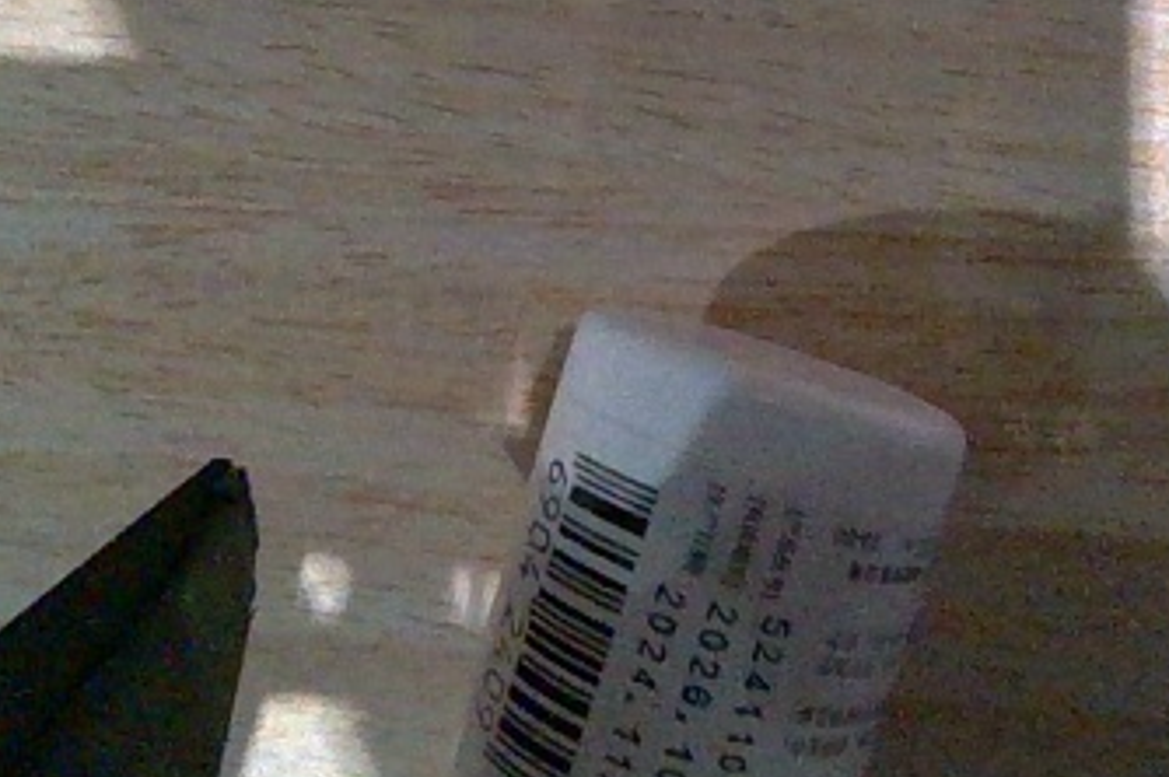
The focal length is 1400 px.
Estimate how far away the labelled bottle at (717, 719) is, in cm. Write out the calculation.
Physical size ≈ 2.7 cm
Endpoints: (489, 661), (865, 758)
Size in pixels = √((865 - 489)² + (758 - 661)²) = 388 px
Distance from the camera = focal length · physical size / size in pixels = 1400 · 2.7 / 388 = 9.7 cm
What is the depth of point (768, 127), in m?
0.119
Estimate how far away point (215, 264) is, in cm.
12.5
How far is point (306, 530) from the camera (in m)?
0.123
